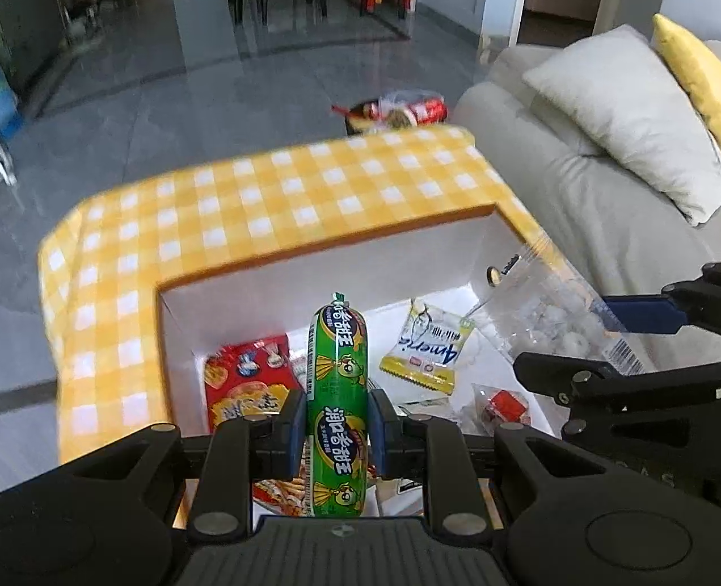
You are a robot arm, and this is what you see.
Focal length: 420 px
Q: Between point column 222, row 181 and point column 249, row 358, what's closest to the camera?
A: Point column 249, row 358 is closest.
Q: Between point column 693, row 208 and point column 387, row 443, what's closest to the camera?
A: Point column 387, row 443 is closest.
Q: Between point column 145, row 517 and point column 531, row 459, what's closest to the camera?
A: Point column 145, row 517 is closest.
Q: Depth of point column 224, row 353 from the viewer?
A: Approximately 14.2 inches.
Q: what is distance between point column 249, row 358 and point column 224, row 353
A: My estimate is 0.9 inches.
